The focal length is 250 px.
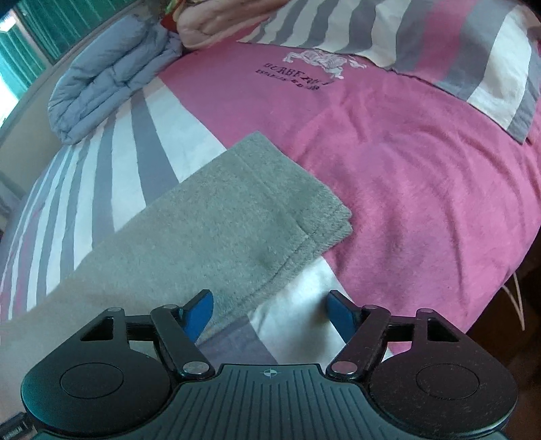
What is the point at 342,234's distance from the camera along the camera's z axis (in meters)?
0.166

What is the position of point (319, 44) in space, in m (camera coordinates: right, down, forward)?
(0.087, -0.357, 0.367)

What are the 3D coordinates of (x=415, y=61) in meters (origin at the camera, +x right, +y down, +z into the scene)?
(0.200, -0.244, 0.248)

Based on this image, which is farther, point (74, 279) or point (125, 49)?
point (125, 49)

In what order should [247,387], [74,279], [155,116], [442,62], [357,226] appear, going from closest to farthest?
[247,387] < [357,226] < [442,62] < [74,279] < [155,116]

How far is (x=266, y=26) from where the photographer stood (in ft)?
1.542

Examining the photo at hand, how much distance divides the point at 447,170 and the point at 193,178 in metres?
0.249

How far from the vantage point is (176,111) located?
0.398 meters

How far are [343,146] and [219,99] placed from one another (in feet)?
0.816

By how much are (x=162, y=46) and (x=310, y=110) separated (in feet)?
2.457

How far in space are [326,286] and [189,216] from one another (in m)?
0.144

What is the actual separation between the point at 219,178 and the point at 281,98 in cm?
15.1

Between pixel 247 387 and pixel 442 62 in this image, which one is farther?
pixel 442 62

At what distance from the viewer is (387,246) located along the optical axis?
0.159 metres

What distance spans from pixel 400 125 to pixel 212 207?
8.04 inches

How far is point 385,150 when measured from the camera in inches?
7.95

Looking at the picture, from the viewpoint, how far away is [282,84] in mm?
321

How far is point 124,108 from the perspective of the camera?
0.586m

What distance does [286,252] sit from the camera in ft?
0.556

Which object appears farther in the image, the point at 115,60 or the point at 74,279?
the point at 115,60

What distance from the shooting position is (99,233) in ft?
0.975

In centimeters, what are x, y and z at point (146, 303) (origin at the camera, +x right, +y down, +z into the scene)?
(-11.4, 6.1, 20.2)

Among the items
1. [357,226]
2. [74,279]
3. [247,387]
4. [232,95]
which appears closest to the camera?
[247,387]
